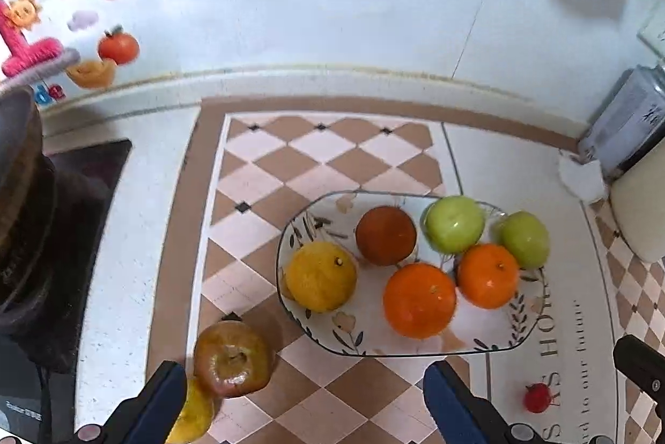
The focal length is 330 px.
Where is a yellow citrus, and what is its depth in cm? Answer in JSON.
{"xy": [320, 275], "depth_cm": 25.2}
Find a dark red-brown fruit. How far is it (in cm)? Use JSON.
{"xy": [386, 234], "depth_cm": 27.3}
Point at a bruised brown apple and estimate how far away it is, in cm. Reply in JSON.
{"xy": [232, 359], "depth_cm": 23.7}
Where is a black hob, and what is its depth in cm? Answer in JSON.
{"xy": [86, 175], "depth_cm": 36.9}
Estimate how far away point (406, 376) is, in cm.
28.5
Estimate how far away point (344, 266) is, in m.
0.257
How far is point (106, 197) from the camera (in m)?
0.355
